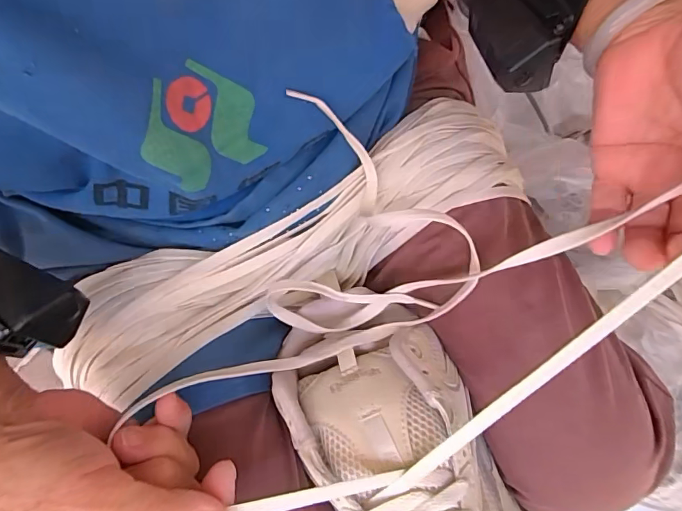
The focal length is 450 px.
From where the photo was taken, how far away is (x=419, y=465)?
0.707 ft

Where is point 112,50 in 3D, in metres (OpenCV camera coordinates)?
(-0.093, -0.084, 0.185)

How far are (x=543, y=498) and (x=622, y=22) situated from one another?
0.823 ft

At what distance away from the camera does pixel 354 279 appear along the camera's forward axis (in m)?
0.330

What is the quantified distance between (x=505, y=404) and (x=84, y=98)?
22.5 centimetres

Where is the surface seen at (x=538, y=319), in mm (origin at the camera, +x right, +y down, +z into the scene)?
(112, 37, 258)

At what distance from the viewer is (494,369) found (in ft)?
0.833

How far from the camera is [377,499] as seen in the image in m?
0.222

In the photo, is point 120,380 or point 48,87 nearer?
point 48,87

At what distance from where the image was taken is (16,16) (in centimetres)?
15.9

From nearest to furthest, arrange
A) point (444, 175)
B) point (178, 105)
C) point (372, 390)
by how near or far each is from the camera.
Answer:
point (178, 105), point (372, 390), point (444, 175)

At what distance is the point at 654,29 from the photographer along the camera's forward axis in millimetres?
219

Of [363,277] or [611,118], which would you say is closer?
[611,118]

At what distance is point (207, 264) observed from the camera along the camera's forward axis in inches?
11.17

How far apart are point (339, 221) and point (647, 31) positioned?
189 millimetres

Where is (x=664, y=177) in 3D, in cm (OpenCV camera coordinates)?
(16.3, -3.9, 22.9)

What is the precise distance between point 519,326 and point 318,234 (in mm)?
134

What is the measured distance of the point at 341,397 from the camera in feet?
0.816

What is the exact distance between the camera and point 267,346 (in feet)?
1.024

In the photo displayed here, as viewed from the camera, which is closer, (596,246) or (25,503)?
(25,503)

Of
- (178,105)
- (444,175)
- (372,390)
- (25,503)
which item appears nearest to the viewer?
(25,503)

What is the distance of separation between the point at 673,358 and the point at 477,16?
1.235 feet

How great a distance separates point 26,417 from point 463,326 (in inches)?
8.75
